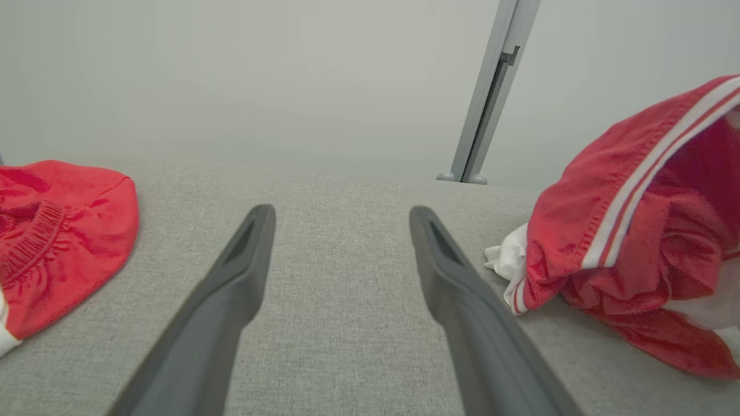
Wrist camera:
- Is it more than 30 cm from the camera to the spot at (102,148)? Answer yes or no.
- yes
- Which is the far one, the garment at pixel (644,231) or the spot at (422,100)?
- the spot at (422,100)
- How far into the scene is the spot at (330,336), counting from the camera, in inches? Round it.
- 9 in
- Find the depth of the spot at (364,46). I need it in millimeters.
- 613 mm
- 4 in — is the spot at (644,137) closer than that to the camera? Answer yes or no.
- no
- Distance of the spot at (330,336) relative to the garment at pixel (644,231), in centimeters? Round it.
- 20 cm
